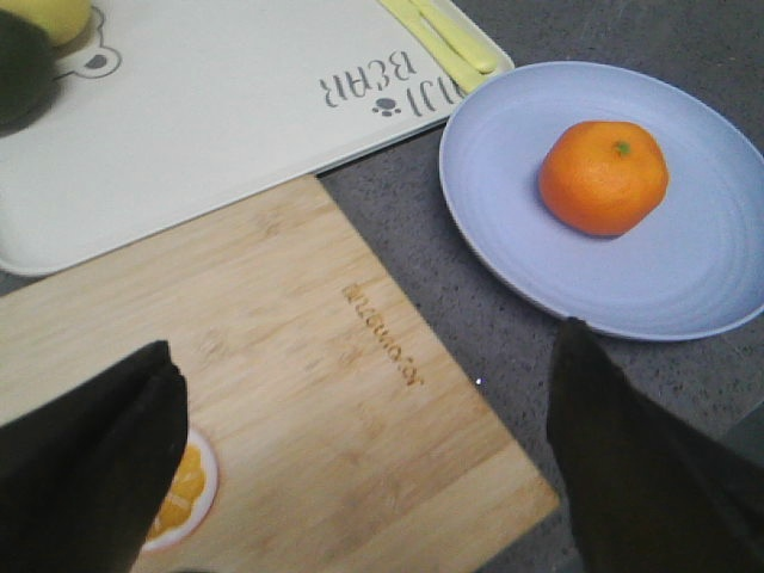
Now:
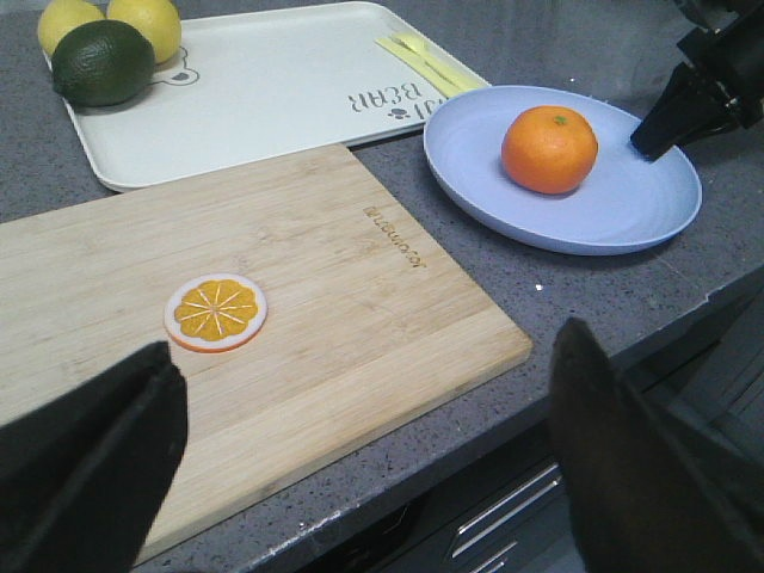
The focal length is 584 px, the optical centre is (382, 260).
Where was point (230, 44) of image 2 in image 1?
[163, 0]
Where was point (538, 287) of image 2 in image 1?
hidden
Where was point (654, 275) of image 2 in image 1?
[709, 357]
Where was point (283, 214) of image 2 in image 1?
[237, 305]
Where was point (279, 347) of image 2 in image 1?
[236, 542]
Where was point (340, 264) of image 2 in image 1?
[313, 387]
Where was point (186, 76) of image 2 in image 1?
[104, 61]
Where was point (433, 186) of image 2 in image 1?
[431, 227]
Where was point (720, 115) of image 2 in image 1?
out of view
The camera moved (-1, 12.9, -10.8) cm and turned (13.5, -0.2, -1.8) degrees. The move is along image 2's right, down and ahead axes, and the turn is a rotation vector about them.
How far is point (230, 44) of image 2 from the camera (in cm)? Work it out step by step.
In image 1: (163, 0)
Lens distortion: small
With the camera's turn undone = (163, 0) rotated by (-13.5, 0.2, 1.8) degrees = (187, 146)
Disparity in y = 146 - 44 = 102 px
Pixels from centre = 146 - 260 = -114 px
Depth = (focal length * move down - pixels from centre * move ahead) / disparity = (584 * 12.9 - (-114) * (-10.8)) / 102 = (7533.6 - 1231.2) / 102 = 6302.4 / 102 = 61.8 cm
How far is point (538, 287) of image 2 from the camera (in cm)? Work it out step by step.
In image 1: hidden, so can't triangulate
Depth ~ 40.4 cm
